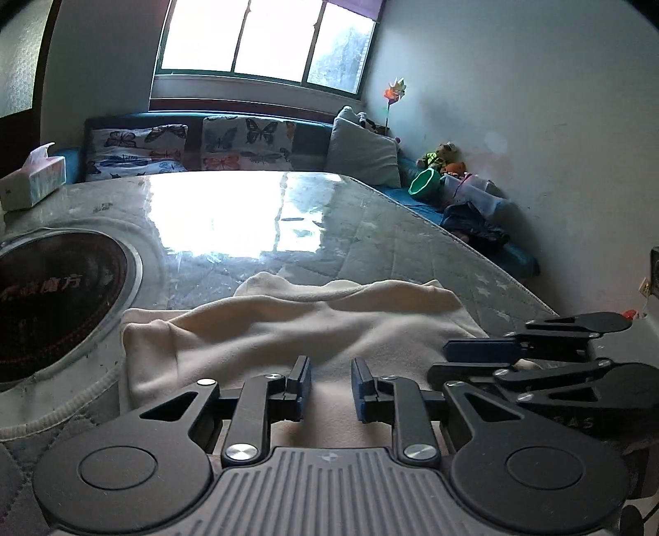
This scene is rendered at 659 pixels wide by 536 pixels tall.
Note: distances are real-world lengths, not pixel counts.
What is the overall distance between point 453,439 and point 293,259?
10.23 inches

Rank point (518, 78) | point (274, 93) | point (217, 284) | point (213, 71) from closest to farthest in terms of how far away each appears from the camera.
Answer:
point (217, 284), point (518, 78), point (213, 71), point (274, 93)

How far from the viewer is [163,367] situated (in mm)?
143

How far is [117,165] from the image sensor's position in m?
1.196

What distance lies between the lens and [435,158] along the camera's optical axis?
2.092 meters

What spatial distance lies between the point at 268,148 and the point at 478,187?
53.40 inches

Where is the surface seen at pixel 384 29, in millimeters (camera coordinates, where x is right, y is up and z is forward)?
(539, 2690, 2270)

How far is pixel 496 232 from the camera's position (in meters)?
1.462

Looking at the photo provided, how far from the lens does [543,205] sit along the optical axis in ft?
5.087

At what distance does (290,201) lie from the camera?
1.534 feet

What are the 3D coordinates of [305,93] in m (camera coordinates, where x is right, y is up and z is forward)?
(-0.243, 1.810, 2.401)

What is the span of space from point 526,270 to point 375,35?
277.3 centimetres

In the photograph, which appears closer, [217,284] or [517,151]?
[217,284]

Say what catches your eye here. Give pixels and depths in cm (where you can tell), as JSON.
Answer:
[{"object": "round dark inset", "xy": [45, 297]}, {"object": "tissue box", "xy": [33, 182]}, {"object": "cream garment", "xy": [297, 330], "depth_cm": 19.0}]

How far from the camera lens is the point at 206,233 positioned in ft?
1.065

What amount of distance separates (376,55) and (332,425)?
11.270 feet

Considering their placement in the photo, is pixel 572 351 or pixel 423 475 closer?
pixel 423 475

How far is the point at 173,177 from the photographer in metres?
0.478
